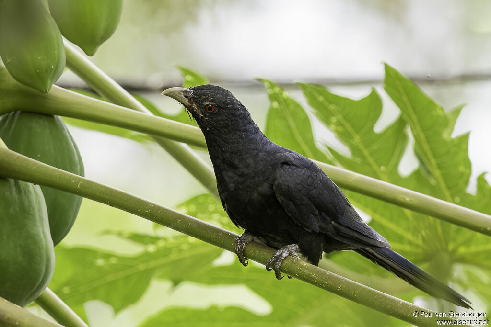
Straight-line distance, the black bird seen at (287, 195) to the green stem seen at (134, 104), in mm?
187
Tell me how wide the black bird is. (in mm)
128
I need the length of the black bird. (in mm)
404
